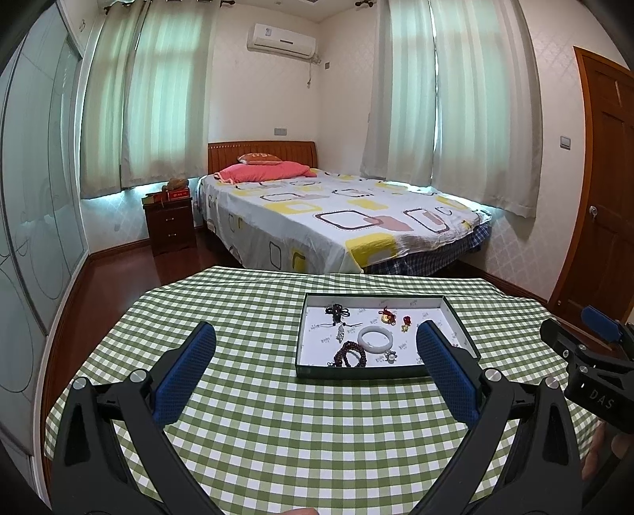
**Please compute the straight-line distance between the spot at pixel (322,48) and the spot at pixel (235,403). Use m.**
3.55 meters

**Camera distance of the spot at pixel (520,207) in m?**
1.22 meters from the camera.

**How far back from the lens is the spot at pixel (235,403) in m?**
0.30 meters or so.

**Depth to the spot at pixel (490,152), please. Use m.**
1.29 meters.

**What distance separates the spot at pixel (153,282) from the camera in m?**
It's 1.49 meters away.

